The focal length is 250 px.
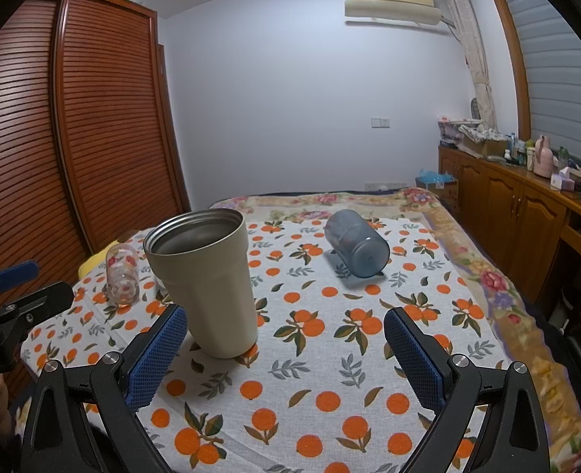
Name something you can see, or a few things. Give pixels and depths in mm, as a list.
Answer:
- blue translucent cup (356, 244): 301 mm

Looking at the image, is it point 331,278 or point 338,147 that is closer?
point 331,278

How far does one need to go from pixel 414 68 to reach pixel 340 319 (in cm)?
238.9

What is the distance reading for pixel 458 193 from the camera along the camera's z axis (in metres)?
1.617

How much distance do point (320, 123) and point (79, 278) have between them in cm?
207.9

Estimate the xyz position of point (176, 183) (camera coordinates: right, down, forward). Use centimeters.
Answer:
(-69.5, -32.4, 135.8)

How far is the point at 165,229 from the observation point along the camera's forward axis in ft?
0.695

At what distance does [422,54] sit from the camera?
1552 millimetres

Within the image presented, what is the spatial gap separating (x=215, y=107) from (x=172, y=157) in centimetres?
104.5

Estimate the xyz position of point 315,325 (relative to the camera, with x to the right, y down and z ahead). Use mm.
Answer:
(27, 98, 257)

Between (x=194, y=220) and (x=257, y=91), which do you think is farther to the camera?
(x=257, y=91)

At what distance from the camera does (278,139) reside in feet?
6.967

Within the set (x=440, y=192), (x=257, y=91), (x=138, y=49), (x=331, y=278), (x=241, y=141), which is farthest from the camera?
(x=241, y=141)

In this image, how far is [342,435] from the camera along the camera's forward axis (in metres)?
0.142

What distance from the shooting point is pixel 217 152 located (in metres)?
2.230

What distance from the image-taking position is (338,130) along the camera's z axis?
202.4cm

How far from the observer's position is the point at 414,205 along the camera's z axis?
47.04 inches

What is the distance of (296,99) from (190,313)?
2170 mm
